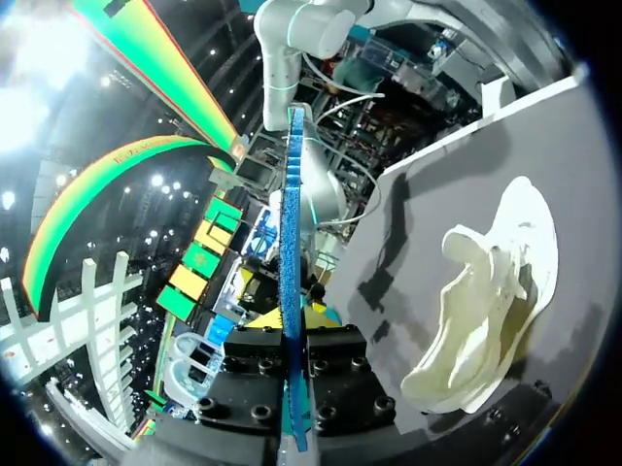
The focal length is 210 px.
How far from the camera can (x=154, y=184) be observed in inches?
159.05

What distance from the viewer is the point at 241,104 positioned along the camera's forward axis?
5086 millimetres

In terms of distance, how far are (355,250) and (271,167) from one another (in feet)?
5.701

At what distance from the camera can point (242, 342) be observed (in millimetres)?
72

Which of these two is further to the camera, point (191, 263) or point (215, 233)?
point (191, 263)

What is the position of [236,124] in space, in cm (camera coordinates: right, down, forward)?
(-208.1, -330.3, 544.4)

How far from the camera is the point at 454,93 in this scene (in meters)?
1.263

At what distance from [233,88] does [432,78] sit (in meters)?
5.142

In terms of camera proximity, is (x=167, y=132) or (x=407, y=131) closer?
(x=407, y=131)

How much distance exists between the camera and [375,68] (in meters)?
1.634

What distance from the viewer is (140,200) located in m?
3.840

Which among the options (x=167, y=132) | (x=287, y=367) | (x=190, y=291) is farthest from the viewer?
(x=190, y=291)

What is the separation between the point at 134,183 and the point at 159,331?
5431 mm

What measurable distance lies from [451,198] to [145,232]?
6.212m

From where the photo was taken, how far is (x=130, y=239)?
13.029 ft

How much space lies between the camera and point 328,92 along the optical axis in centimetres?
219.6

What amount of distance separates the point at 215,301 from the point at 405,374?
697.4cm

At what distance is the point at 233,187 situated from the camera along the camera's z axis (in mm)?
6022

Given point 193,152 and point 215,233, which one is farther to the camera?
point 193,152

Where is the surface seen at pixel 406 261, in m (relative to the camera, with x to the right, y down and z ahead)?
(0.243, 0.069, 0.444)

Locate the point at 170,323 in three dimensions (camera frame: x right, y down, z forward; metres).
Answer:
(-4.738, 3.228, 5.619)

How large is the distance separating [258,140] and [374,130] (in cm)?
169.6

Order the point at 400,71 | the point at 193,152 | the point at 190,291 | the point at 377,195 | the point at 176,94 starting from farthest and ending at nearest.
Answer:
the point at 190,291
the point at 193,152
the point at 176,94
the point at 400,71
the point at 377,195
